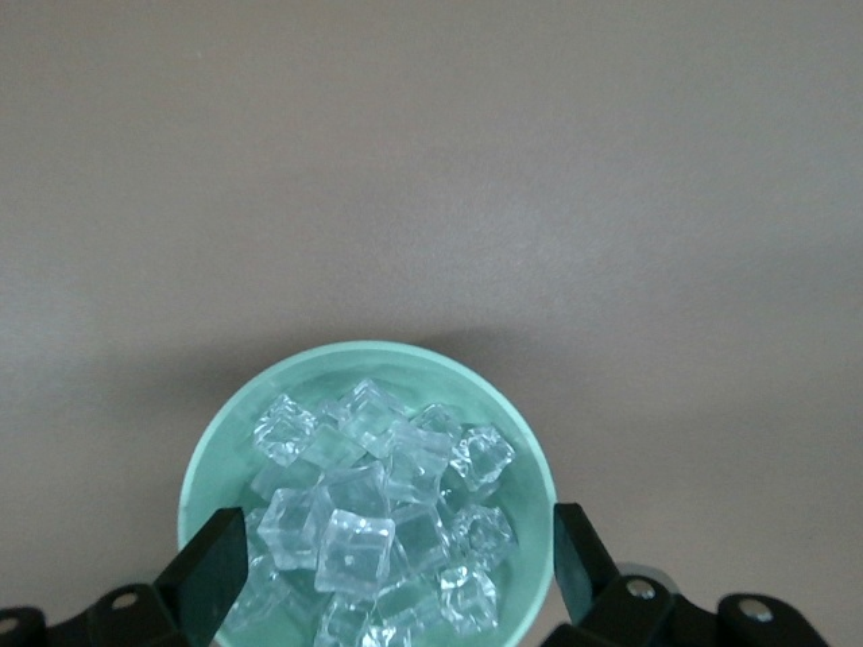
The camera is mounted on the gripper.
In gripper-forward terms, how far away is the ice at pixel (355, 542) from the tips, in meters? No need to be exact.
0.04 meters.
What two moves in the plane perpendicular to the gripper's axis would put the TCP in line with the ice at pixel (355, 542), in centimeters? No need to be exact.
Left 2 centimeters, then down 3 centimeters.
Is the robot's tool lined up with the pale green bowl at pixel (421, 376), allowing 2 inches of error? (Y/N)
Y.
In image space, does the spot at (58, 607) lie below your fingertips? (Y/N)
Y.
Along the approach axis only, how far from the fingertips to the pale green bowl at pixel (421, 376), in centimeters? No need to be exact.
4 centimeters.
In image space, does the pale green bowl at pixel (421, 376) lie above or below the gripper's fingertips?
Above.
